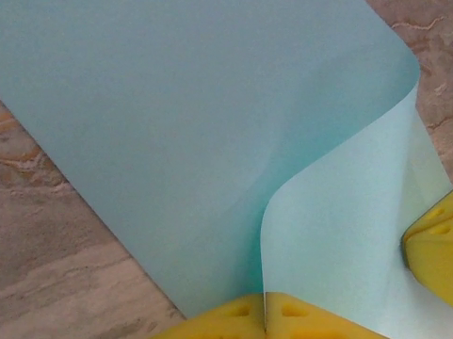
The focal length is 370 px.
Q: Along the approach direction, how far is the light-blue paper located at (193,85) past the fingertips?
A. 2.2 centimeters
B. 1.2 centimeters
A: A
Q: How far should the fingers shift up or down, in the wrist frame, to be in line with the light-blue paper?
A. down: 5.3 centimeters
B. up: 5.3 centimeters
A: B
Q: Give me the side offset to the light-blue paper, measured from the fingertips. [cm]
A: Left: 1.7 centimeters.
